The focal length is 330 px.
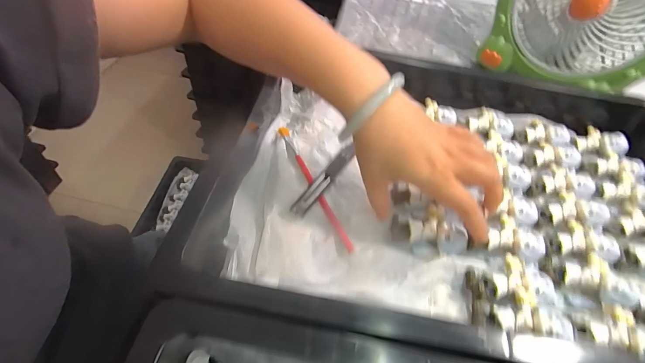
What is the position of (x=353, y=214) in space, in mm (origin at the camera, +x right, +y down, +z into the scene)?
(29, 31, 308)

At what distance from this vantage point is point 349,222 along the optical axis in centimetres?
30.3

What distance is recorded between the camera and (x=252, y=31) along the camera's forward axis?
26.1cm

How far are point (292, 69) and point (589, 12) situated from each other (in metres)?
0.426

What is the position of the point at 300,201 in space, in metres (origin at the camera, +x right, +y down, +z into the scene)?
(-0.020, 0.018, 0.289)

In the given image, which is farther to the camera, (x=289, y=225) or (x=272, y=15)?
(x=289, y=225)

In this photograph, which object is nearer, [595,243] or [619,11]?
[595,243]

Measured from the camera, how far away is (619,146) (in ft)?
1.197

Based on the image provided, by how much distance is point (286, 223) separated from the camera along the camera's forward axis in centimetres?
28.2

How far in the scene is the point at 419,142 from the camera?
238mm

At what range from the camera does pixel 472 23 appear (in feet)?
2.098

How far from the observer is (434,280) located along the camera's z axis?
270 mm

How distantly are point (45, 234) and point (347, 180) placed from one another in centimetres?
24.0

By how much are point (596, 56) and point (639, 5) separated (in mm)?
71

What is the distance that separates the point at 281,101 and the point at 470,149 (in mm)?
226

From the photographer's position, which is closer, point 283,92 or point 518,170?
point 518,170

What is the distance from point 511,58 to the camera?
0.497 meters

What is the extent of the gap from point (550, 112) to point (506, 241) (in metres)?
0.219

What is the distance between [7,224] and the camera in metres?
0.185

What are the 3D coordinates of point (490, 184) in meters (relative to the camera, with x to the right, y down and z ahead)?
(0.128, 0.002, 0.248)

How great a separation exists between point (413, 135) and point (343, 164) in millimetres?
110

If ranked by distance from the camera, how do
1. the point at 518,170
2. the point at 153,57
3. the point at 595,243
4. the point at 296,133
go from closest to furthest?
the point at 595,243
the point at 518,170
the point at 296,133
the point at 153,57

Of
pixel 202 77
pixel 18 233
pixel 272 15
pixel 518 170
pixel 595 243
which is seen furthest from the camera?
pixel 202 77
